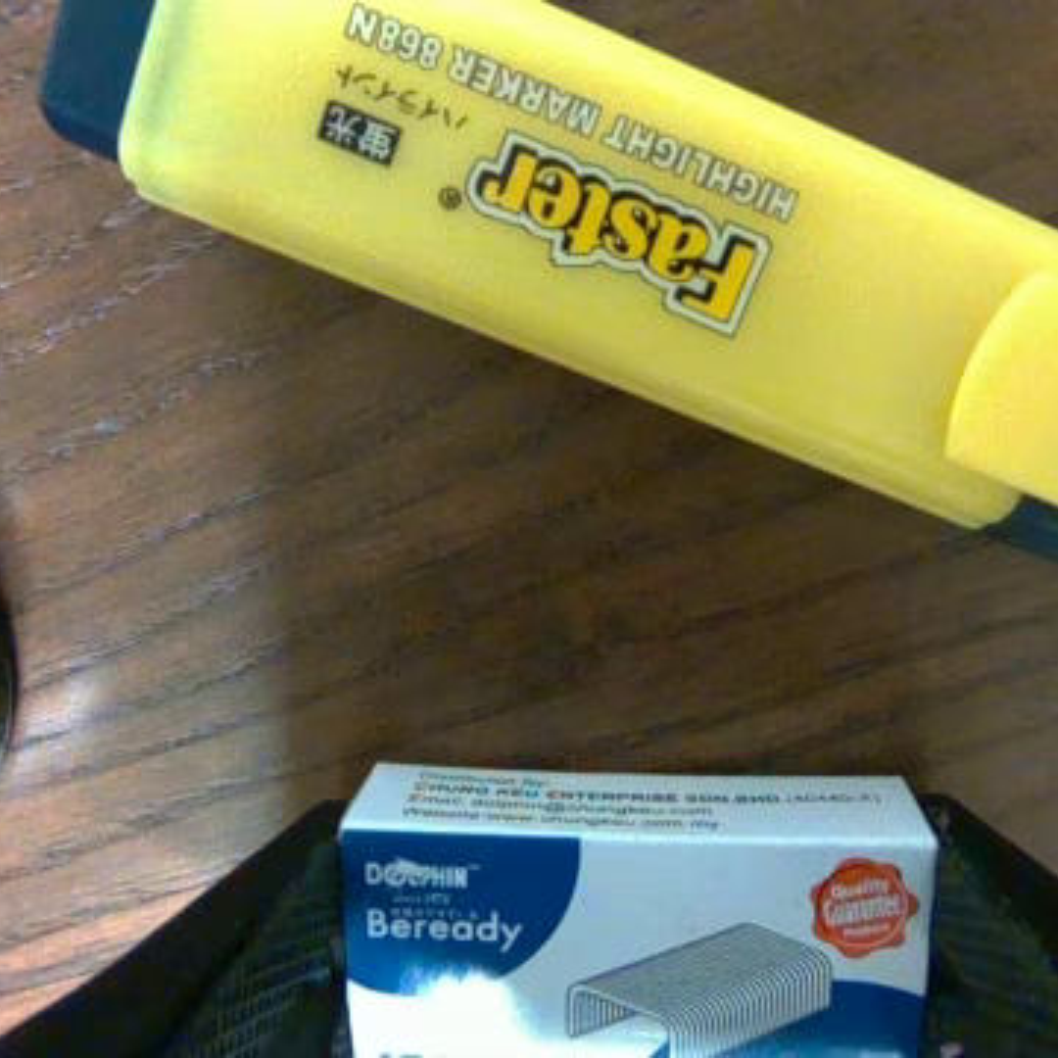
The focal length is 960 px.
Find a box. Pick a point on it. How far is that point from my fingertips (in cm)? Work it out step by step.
Where the fingertips would meet: pixel (623, 874), depth ~ 9.5 cm
Box: pixel (630, 915), depth ~ 8.1 cm
Ahead = object depth - fingertip depth = 8.1 - 9.5 = -1.4 cm
Right of the fingertips ~ 0.1 cm
Down from the fingertips ~ -0.2 cm
Distance = sqrt(ahead**2 + right**2 + down**2) = sqrt((-1.4)**2 + 0.1**2 + (-0.2)**2) = 1.4 cm
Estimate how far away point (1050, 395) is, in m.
0.071
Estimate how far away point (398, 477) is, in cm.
9.0
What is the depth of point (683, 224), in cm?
7.2
